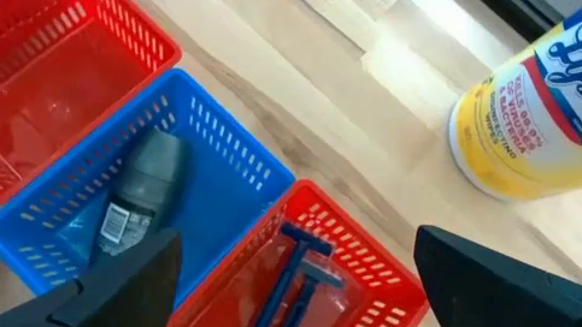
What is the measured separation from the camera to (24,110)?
28.4cm

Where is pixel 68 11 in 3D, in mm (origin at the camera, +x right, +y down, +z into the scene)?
(-169, -116, 292)

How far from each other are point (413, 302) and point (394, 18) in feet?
0.831

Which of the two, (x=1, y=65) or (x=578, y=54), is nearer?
(x=578, y=54)

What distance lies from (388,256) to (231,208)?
0.118m

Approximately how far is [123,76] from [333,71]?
0.567ft

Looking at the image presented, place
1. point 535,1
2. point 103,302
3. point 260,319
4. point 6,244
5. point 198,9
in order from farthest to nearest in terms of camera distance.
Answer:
point 535,1, point 198,9, point 260,319, point 6,244, point 103,302

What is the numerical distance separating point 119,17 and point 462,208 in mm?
307

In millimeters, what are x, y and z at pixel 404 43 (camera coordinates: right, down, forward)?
(102, -108, 365)

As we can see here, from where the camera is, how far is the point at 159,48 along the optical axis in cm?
26.9

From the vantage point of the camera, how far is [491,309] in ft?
0.254

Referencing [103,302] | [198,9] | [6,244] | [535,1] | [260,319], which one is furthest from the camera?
[535,1]

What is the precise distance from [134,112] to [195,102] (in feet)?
0.134

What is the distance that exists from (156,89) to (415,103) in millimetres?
219

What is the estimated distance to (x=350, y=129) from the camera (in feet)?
1.089

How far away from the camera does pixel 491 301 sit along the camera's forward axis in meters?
0.078

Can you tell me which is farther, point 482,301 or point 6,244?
point 6,244

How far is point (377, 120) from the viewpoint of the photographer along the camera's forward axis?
339 millimetres

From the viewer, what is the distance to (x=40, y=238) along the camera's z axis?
0.807 ft

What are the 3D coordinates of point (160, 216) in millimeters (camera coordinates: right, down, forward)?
(-86, 35, 253)

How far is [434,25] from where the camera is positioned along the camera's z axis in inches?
14.82

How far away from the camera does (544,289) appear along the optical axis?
70mm

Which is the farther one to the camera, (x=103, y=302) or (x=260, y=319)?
(x=260, y=319)
